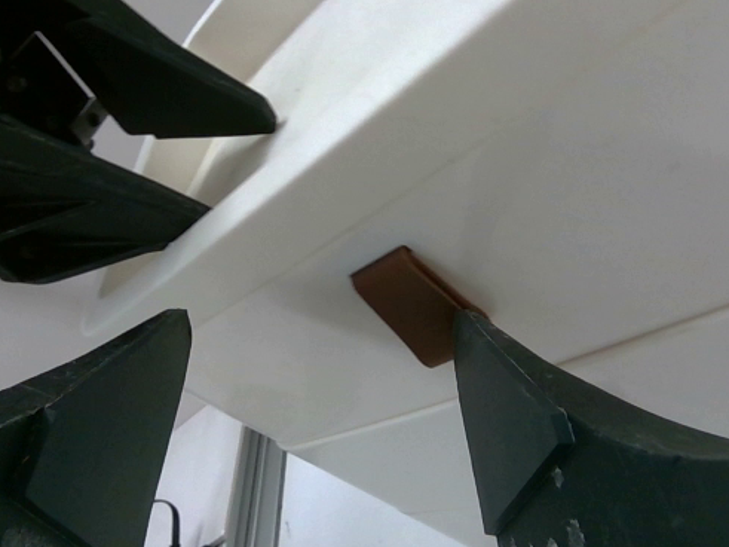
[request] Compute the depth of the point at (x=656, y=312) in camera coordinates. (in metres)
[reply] about 0.145 m
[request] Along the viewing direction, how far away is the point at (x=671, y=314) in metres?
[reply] about 0.145 m
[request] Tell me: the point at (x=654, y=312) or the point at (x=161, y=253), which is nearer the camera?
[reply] the point at (x=654, y=312)
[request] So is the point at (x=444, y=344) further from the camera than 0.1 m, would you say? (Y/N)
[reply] Y
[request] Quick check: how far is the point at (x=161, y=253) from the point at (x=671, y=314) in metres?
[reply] about 0.149 m
